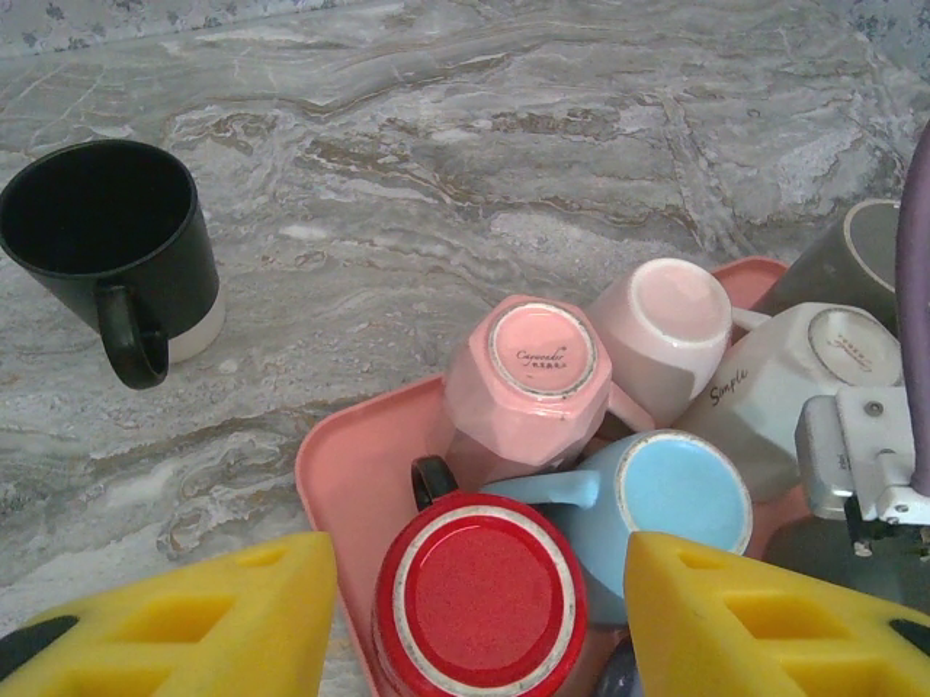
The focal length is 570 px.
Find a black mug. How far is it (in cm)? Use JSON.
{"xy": [102, 218], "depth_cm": 30.7}
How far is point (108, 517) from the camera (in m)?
0.29
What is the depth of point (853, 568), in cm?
24.6
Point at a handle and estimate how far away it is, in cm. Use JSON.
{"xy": [134, 337], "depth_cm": 25.7}
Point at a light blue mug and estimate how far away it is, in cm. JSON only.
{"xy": [670, 482], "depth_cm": 22.9}
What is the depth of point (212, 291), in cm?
32.5
